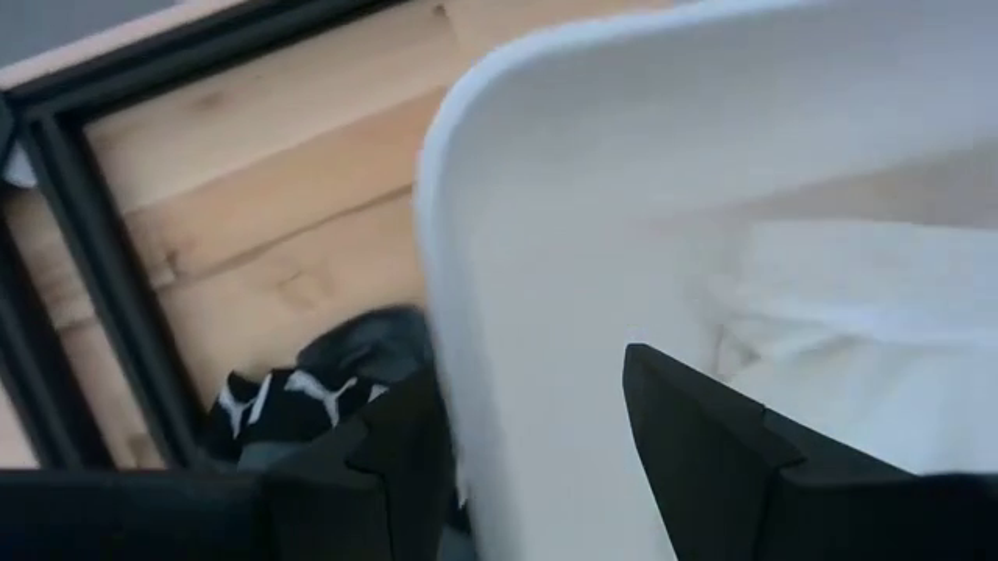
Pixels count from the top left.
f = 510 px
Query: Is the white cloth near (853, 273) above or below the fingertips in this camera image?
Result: Above
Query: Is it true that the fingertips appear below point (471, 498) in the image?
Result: No
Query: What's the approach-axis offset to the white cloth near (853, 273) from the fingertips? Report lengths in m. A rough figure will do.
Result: 0.16 meters
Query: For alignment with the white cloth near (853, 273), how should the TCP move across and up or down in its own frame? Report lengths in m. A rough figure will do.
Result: Right 0.18 meters, down 0.03 meters
